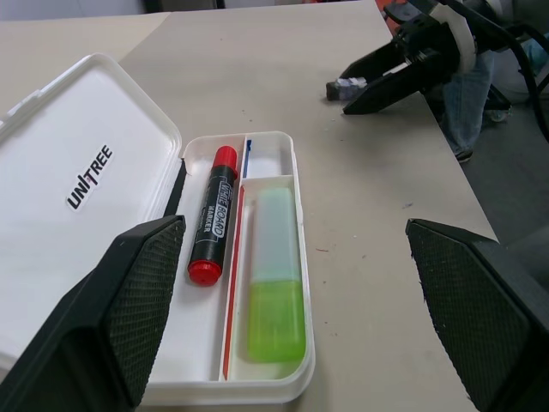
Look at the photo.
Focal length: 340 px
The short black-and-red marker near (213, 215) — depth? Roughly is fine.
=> 20 cm
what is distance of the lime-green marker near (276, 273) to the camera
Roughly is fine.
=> 17 cm
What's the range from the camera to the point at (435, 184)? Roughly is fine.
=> 23 cm
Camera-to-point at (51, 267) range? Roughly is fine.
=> 14 cm
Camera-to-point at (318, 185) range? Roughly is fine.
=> 24 cm
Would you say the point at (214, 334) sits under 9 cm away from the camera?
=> no
